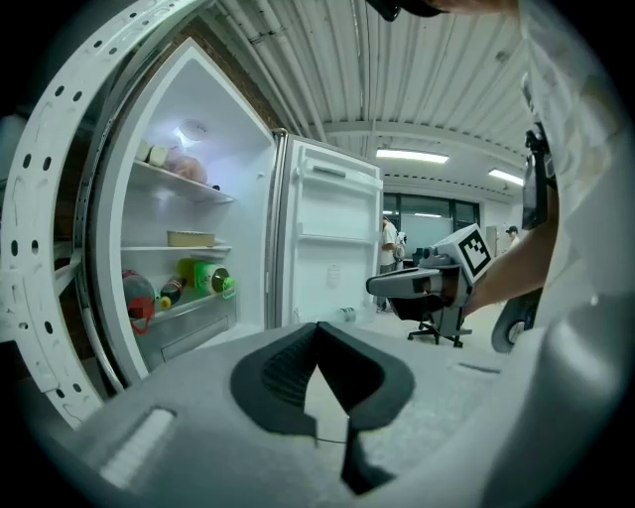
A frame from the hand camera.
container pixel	(191, 238)
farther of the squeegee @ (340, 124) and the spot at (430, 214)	Not in the image
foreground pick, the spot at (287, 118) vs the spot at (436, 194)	The spot at (287, 118)
